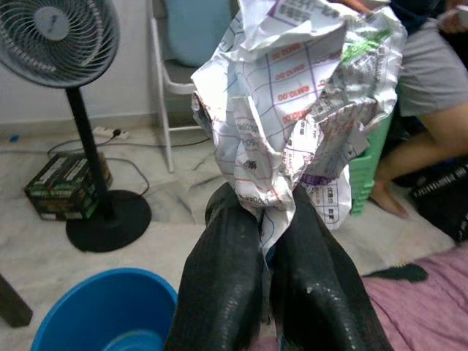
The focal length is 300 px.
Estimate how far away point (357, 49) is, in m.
0.073
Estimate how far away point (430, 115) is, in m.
0.868
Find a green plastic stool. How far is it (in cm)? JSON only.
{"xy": [363, 167], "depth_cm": 98.3}
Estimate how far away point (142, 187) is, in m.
1.197
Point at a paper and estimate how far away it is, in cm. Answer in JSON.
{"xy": [296, 83], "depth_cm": 6.3}
